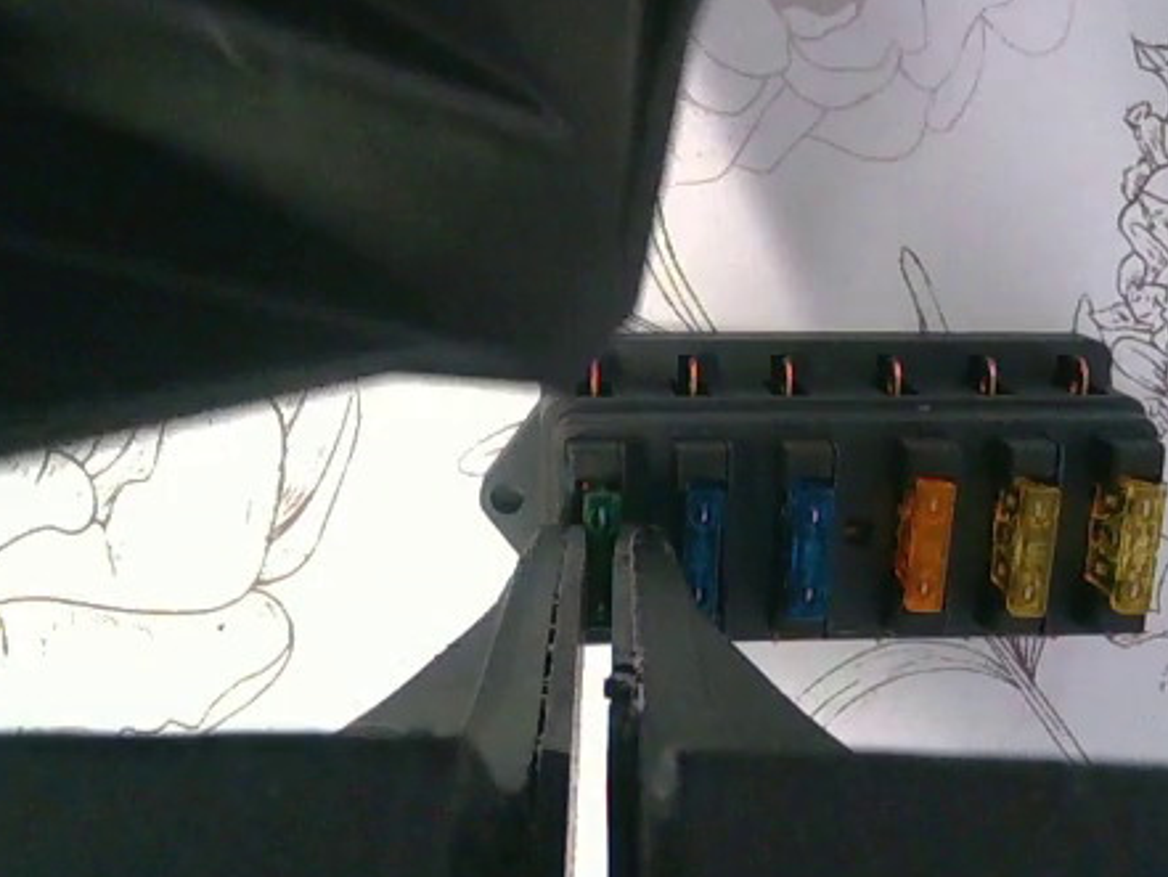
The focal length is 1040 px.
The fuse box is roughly 47 mm across.
